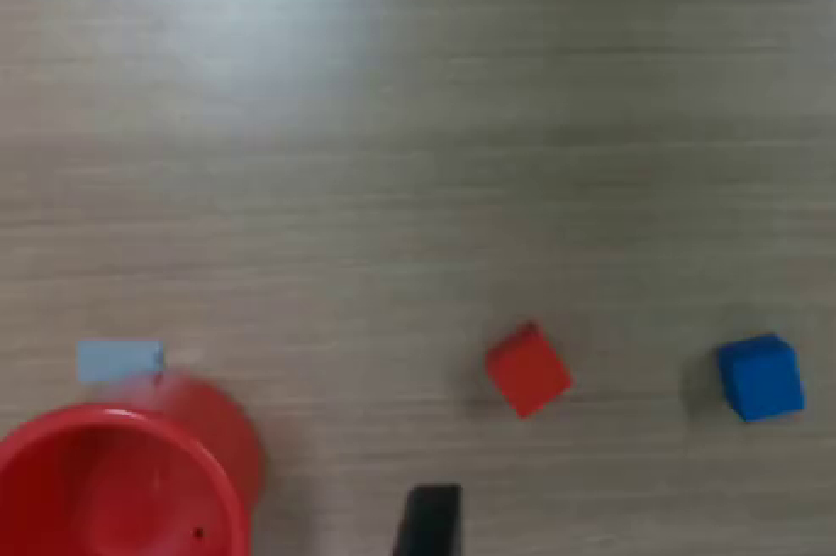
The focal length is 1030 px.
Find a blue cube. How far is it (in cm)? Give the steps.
Location: (758, 366)
Endpoints: (751, 339), (770, 415)
Size in the image = sqrt((770 - 751)**2 + (415 - 339)**2) = 78 px
True size ~ 3.1 cm
Depth = focal length * true size / size in the image = 1030 * 3.1 / 78 = 40.9 cm
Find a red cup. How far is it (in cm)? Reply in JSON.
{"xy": [148, 472], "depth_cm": 41.4}
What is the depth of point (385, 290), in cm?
42.4
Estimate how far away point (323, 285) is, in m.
0.421
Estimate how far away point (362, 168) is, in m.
0.420
